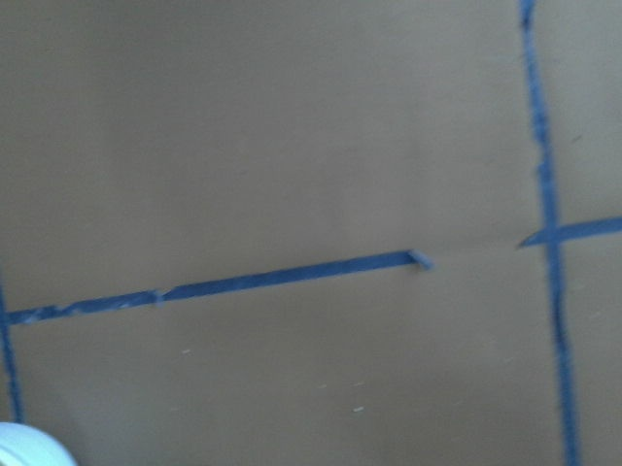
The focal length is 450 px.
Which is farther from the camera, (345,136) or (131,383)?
(131,383)

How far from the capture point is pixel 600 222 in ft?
0.950

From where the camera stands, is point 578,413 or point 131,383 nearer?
point 578,413

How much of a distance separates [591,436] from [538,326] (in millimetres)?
83

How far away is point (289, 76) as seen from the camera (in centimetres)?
30.4

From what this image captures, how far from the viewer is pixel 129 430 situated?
0.331 metres

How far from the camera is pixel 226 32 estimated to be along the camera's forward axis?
307mm

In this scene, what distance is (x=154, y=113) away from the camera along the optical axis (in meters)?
0.315

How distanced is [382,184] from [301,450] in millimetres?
196

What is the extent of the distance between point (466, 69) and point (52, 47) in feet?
0.946

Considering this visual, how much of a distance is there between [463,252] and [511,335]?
6.4 cm

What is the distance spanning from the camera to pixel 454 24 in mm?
291

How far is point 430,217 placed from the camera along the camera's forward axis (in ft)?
0.985

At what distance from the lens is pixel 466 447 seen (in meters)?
0.308

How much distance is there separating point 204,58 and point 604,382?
1.133ft

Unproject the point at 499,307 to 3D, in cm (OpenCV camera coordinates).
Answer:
(12.5, 5.1, 30.0)

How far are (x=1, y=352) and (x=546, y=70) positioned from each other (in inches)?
17.09

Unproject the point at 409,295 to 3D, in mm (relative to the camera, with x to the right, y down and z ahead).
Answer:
(66, 44, 305)

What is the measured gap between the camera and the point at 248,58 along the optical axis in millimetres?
306

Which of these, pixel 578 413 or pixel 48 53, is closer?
pixel 578 413

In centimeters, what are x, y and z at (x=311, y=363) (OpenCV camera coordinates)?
(-0.1, 9.3, 31.4)
